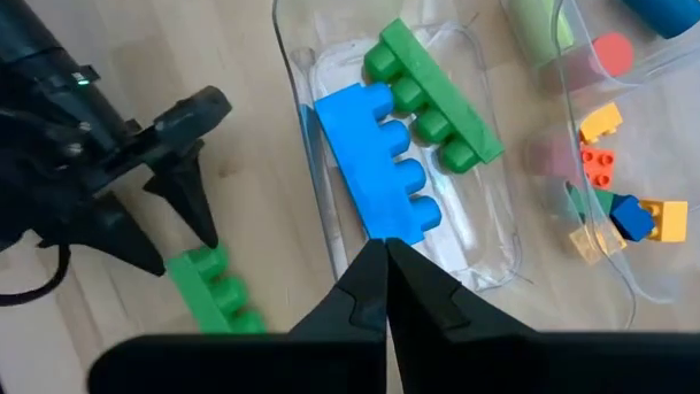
Prompt: Estimate depth: the surface at (x=537, y=40).
Response: 29.2 centimeters

Prompt: Give an estimate of the distance between the surface at (x=585, y=95) and the surface at (x=464, y=15).
Response: 12.4 centimeters

Prompt: From the camera, how far is the surface at (x=676, y=161)?
Response: 32.1 centimeters

Prompt: Guess how far the surface at (x=585, y=95) is from the lens.
Response: 31.7 centimeters

Prompt: How far does the camera sit from the surface at (x=643, y=180)?
Response: 32.1 centimeters

